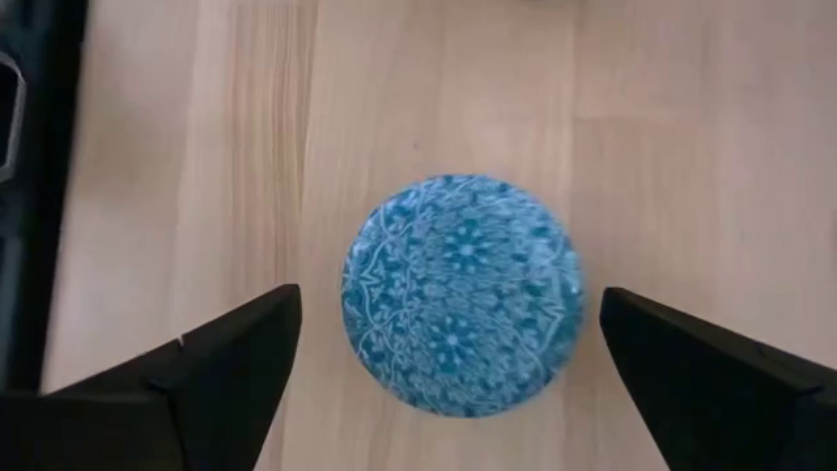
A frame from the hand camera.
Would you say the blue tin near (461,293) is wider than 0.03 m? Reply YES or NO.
YES
